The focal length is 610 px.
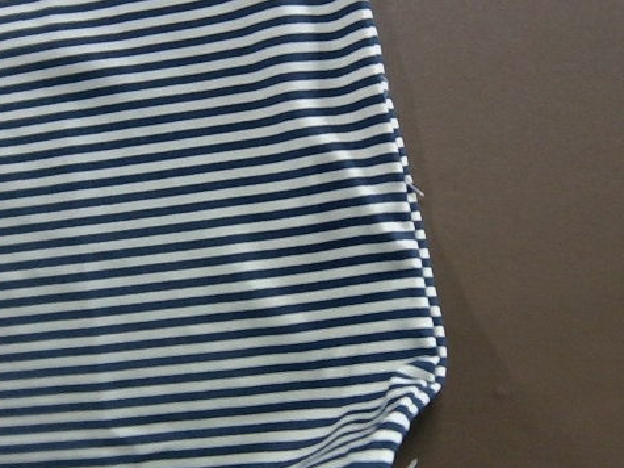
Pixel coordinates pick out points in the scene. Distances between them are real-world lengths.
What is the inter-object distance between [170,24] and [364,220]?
9.6 centimetres

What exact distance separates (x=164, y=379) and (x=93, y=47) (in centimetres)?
11.7

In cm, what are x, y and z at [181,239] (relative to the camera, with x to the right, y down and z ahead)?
(-4.4, 0.2, 20.6)

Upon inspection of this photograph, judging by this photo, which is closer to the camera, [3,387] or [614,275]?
[614,275]

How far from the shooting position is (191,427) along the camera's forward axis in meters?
0.203

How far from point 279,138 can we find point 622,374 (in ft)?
0.434

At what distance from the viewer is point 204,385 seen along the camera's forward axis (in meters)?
0.203

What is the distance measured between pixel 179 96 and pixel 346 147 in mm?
61

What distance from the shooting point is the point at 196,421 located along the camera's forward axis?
20.3 centimetres

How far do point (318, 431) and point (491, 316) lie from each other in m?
0.066

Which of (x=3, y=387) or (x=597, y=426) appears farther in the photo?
(x=3, y=387)

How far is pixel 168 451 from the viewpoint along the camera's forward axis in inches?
8.01

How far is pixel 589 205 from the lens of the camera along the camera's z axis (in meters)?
0.192

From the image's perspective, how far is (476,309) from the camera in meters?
0.195

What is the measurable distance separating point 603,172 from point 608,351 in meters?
0.056

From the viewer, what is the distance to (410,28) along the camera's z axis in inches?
7.91

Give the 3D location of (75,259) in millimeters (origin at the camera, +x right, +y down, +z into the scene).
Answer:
(-81, 9, 210)

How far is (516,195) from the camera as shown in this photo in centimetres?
19.5

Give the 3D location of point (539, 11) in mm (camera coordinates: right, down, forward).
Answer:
(75, -73, 196)

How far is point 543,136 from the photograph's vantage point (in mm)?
195
